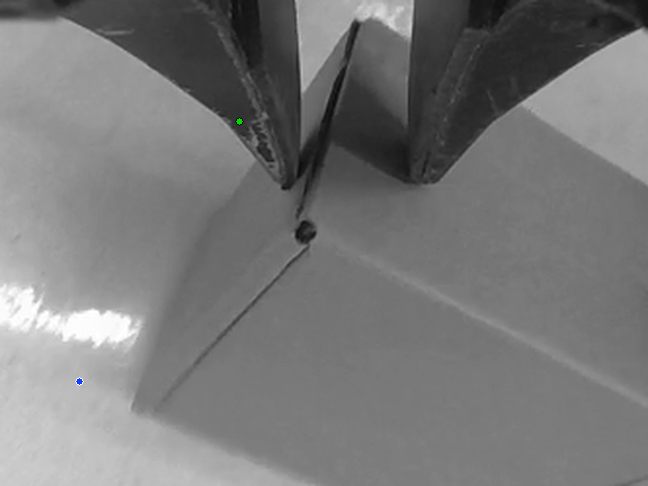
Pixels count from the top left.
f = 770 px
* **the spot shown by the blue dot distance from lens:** 9.0 inches
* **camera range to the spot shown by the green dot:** 4.3 inches
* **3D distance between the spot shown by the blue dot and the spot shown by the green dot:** 5.8 inches
